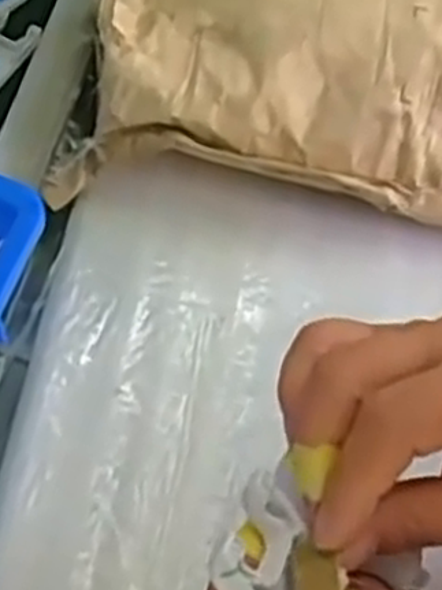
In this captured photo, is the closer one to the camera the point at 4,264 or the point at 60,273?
the point at 4,264

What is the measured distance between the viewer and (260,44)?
1.876ft

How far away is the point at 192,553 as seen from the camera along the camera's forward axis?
549 millimetres

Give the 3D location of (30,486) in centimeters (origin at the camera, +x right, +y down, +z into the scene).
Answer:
(-10.5, 10.4, 54.9)

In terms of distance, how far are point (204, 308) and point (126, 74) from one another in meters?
0.150

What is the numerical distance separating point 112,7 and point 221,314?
200 millimetres

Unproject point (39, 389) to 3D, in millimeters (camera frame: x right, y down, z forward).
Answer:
(-106, 54, 570)

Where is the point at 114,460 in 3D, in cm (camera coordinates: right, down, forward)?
(-6.1, 9.2, 56.4)

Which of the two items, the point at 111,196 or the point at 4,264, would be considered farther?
the point at 111,196

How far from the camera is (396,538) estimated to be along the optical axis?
316 millimetres

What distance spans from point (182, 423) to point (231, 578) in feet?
0.947

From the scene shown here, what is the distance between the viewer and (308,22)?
0.570 meters

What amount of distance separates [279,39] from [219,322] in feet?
0.572

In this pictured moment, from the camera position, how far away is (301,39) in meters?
0.569

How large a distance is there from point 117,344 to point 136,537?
10.8cm

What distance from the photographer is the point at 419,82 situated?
0.572m

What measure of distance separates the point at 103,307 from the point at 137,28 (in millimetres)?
173

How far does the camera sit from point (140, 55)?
57.5 cm

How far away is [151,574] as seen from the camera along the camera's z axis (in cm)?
54.4

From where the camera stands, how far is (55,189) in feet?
1.982
